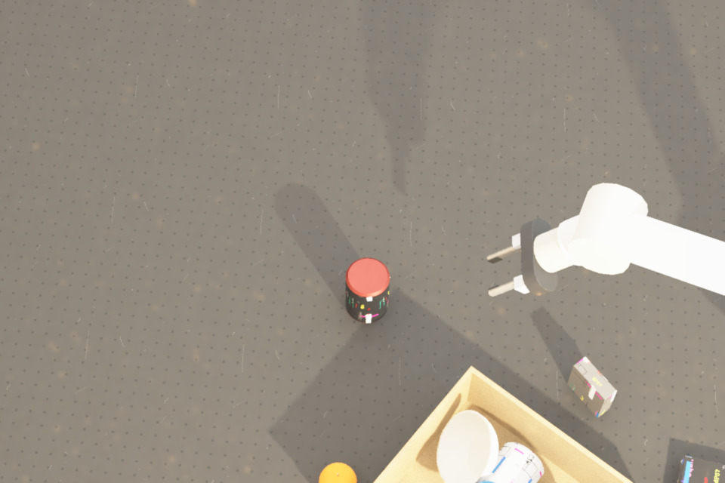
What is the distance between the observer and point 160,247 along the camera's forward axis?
266.1cm

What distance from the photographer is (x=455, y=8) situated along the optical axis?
114.87 inches

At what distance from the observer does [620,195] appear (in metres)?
2.291

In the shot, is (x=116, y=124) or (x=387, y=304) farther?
(x=116, y=124)

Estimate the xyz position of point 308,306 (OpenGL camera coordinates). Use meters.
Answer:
(-0.094, -0.113, -2.610)

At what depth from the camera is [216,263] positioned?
104.21 inches

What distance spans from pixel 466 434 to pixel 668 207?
0.600 m

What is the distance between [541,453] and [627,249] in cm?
41.3

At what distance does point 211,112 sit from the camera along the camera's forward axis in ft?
9.175

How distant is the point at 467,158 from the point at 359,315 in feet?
1.275

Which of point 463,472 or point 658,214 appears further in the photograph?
point 658,214

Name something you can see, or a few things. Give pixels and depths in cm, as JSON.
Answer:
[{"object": "can", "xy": [367, 290], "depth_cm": 250.3}]

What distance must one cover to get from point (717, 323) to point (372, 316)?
23.56 inches

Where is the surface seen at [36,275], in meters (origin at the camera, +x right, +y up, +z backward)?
(-0.570, -0.060, -2.631)

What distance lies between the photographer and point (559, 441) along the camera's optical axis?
2.394m

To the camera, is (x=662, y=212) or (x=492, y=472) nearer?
(x=492, y=472)

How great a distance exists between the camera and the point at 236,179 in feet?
8.952

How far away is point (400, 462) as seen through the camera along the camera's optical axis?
237.1 centimetres
